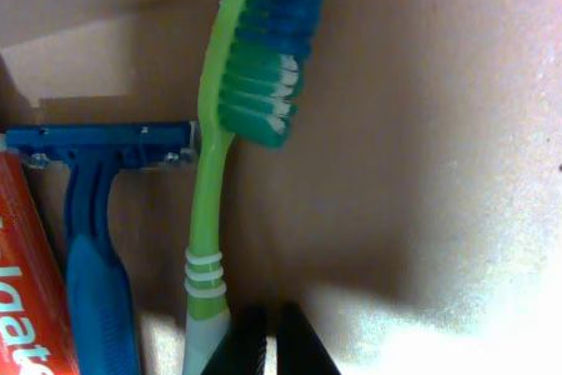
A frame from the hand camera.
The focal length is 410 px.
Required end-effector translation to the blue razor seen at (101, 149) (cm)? left by 3 centimetres / up by 4 centimetres / forward by 1 centimetre
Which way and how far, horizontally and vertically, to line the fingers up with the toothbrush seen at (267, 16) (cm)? right by 0 centimetres / up by 7 centimetres
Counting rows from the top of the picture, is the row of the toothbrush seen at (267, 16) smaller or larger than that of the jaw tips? smaller
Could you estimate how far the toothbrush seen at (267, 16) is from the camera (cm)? roughly 7 centimetres
